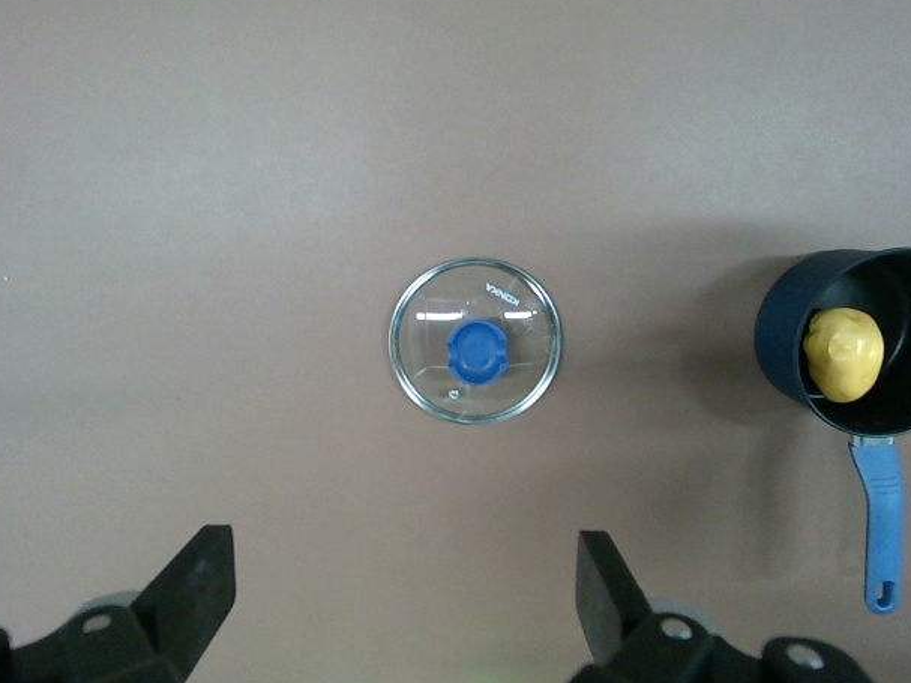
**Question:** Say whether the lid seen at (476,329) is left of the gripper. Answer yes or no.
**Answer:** No.

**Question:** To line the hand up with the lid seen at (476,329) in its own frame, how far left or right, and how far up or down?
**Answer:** Right 40 mm, then up 43 mm.

